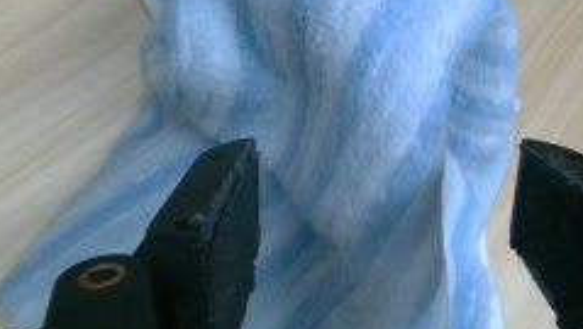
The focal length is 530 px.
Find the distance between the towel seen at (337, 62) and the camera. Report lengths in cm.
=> 12.1 cm.
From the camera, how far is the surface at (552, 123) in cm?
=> 22.3 cm.
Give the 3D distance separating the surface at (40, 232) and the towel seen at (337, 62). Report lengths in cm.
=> 10.8 cm.
